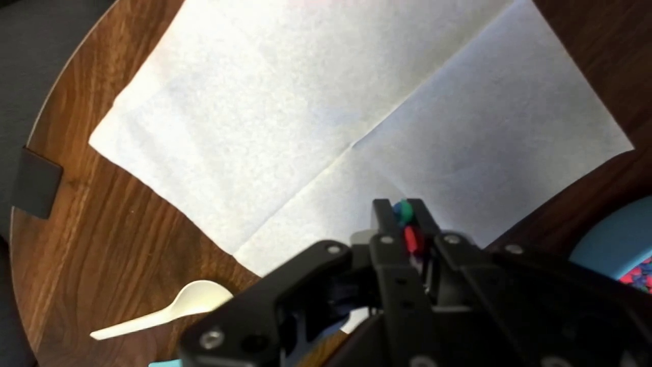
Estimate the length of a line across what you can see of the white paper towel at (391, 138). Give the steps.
Physical size ≈ 33.1 cm
Edges: (90, 138), (627, 138)
Size in the image = 627 − 90 = 537 px
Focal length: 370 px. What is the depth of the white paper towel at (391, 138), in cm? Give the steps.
Depth = focal length × physical size ÷ size in the image = 370 × 33.1 ÷ 537 = 22.8 cm
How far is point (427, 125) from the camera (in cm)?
22.5
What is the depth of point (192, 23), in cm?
20.6
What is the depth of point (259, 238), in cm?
26.9
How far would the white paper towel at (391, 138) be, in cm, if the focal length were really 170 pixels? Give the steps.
Depth = focal length × physical size ÷ size in the image = 170 × 33.1 ÷ 537 = 10.5 cm
